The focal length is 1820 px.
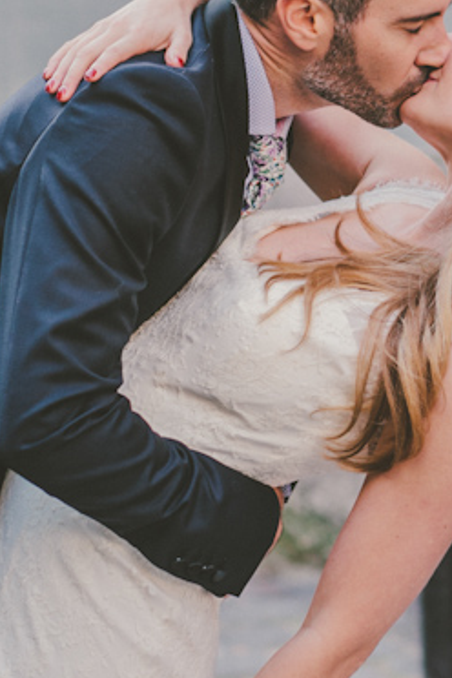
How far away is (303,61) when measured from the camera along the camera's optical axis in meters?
2.50

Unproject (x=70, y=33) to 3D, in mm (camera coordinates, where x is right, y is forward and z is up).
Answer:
(-575, 6661, 1124)

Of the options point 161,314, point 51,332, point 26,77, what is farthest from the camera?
point 26,77

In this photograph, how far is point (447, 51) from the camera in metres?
2.58

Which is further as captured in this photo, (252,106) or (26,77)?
(26,77)

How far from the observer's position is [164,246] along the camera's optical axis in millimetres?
2367

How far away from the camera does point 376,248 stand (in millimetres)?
2558

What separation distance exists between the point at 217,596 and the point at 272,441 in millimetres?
215

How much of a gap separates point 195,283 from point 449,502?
1.54ft

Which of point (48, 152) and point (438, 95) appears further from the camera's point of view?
point (438, 95)

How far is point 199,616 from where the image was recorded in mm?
2404

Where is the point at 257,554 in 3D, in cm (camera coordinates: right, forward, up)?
(4, 232, -27)

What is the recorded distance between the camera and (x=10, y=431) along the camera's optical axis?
2077 millimetres

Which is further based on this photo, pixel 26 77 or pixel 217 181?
pixel 26 77

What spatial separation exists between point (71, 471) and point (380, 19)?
784 mm

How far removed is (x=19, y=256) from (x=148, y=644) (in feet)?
1.87

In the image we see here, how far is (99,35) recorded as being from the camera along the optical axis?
2.46 metres

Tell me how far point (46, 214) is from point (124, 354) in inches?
14.4

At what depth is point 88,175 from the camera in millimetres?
2138

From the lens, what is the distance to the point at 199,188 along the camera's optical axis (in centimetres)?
236

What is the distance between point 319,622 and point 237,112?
2.21ft

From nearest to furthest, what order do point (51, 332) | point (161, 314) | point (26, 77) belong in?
point (51, 332), point (161, 314), point (26, 77)

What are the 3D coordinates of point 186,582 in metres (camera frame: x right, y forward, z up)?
(-0.05, 2.36, -0.31)
